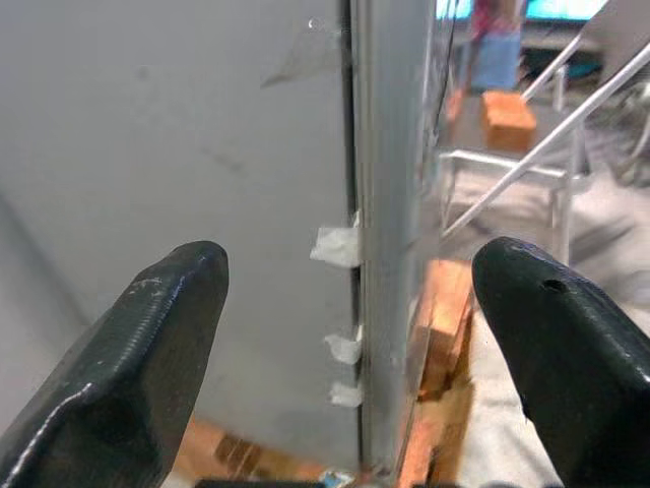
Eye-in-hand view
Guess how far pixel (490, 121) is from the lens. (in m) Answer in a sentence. I'd say 0.925 metres.
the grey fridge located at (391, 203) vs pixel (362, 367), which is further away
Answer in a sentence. Pixel (362, 367) is farther.
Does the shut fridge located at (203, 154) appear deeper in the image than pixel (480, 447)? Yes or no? no
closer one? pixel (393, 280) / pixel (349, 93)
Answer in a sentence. Pixel (349, 93) is closest.
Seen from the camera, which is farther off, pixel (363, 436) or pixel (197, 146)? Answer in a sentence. Pixel (363, 436) lies farther out.
